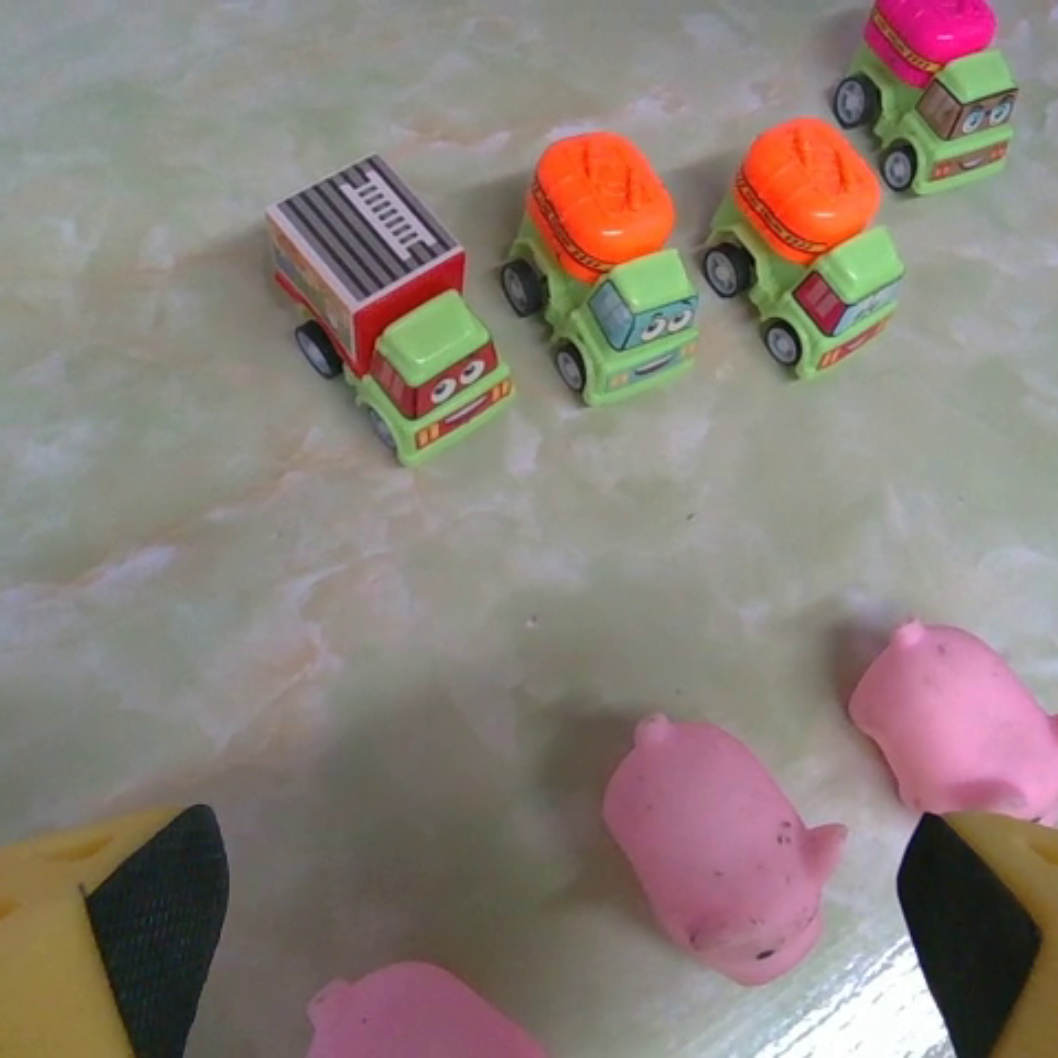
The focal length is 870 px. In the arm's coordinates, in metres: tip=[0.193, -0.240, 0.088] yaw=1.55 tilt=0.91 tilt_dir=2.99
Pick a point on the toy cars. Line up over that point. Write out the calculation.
Toy cars: at (613, 254)
Going straight down, the gripper lands at: (500, 834)
Gap right in the picture ≈ 0.016 m
Gap up in the picture ≈ 0.110 m
Picture right, in the arm's axes = (cos(yaw), sin(yaw)) = (cos(1.55), sin(1.55)) = (0.021, 1.000)
Picture up, in the arm's axes = (-sin(yaw), cos(yaw)) = (-1.000, 0.021)
Move = gap right × picture right + gap up × picture up = 0.016 × (0.021, 1.000) + 0.110 × (-1.000, 0.021) = (-0.110, 0.018) m
Goal = tip + move = (0.193, -0.240) + (-0.110, 0.018) = (0.083, -0.222) m
Length of the move = √((-0.110)² + 0.018²) = 0.111 m
Lined up before moving (within 0.02 m)? 0.111 ≥ 0.02, so no
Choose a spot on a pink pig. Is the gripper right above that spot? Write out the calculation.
Pink pig: at (717, 849)
Going straight down, the gripper lands at: (500, 834)
Gap right in the picture ≈ 0.034 m
Gap up in the picture ≈ -0.002 m
Picture right, in the arm's axes = (cos(yaw), sin(yaw)) = (cos(1.55), sin(1.55)) = (0.021, 1.000)
Picture up, in the arm's axes = (-sin(yaw), cos(yaw)) = (-1.000, 0.021)
Move = gap right × picture right + gap up × picture up = 0.034 × (0.021, 1.000) + (-0.002) × (-1.000, 0.021) = (0.003, 0.034) m
Goal = tip + move = (0.193, -0.240) + (0.003, 0.034) = (0.196, -0.206) m
Length of the move = √(0.003² + 0.034²) = 0.034 m
Lined up (within 0.02 m)? 0.034 ≥ 0.02, so no
